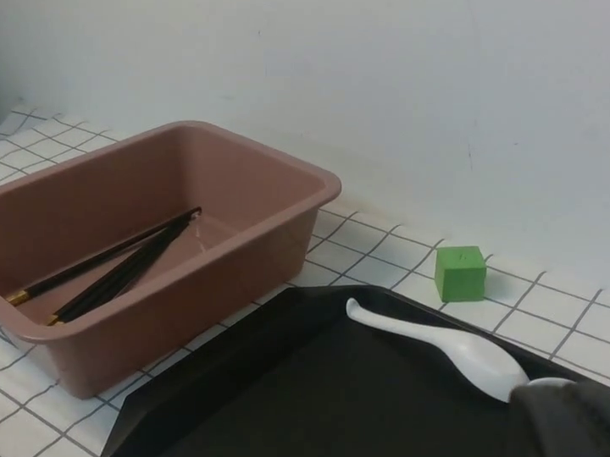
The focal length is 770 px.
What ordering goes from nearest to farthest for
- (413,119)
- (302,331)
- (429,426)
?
(429,426) → (302,331) → (413,119)

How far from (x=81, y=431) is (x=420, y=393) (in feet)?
0.78

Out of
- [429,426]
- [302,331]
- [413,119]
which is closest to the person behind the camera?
[429,426]

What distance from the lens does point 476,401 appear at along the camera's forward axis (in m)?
0.54

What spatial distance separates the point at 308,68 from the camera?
70.9cm

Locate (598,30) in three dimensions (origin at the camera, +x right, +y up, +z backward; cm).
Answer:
(20.0, 13.5, -54.9)

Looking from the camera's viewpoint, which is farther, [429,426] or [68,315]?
[68,315]

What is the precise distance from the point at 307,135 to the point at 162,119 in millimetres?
206

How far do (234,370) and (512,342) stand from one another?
214 millimetres

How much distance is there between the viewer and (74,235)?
701mm

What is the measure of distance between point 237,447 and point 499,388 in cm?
18.1

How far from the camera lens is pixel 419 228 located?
28.38 inches

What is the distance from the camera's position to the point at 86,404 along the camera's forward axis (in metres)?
0.53

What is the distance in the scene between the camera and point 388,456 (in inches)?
19.83

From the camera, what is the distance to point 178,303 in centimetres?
56.1

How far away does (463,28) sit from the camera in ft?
1.99

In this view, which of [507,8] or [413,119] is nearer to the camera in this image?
[507,8]

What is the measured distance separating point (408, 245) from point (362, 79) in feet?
0.52

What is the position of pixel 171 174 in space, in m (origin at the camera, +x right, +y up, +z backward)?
(-0.131, 0.053, -0.752)

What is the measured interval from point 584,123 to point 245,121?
13.28 inches

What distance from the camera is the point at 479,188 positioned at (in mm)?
664

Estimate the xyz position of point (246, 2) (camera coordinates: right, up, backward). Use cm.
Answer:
(-5.4, 20.8, -71.6)

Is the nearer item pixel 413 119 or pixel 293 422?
pixel 293 422
